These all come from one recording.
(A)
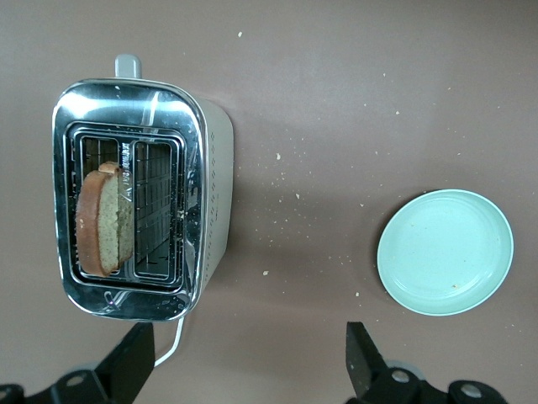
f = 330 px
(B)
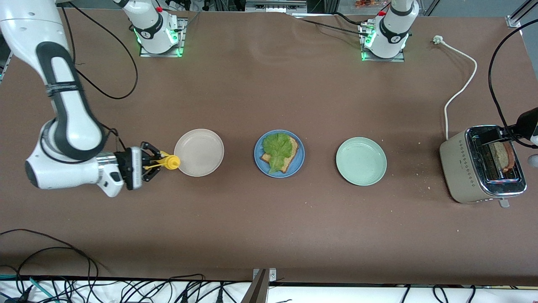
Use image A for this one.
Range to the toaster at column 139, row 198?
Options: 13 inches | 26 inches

13 inches

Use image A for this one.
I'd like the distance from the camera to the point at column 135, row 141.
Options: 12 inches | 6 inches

12 inches

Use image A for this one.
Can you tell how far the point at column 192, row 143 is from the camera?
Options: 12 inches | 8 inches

12 inches

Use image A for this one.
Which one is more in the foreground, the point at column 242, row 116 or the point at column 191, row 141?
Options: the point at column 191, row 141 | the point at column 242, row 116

the point at column 191, row 141

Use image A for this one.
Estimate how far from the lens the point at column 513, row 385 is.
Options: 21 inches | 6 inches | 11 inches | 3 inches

21 inches

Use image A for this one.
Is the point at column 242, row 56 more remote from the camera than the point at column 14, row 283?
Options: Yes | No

No

